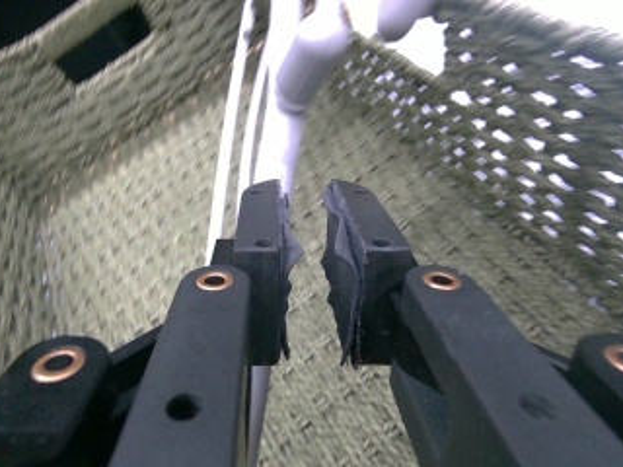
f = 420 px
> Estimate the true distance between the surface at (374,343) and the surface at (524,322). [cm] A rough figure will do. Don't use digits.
Thirteen centimetres.
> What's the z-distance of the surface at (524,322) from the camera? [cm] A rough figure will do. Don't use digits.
Twenty centimetres.
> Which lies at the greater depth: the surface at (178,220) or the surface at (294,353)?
The surface at (178,220).
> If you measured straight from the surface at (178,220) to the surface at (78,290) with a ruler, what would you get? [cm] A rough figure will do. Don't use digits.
Eight centimetres.
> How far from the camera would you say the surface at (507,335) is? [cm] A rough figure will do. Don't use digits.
Seven centimetres.
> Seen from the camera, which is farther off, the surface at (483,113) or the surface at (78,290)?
The surface at (78,290).
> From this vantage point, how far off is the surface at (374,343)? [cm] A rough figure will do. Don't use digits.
Nine centimetres.
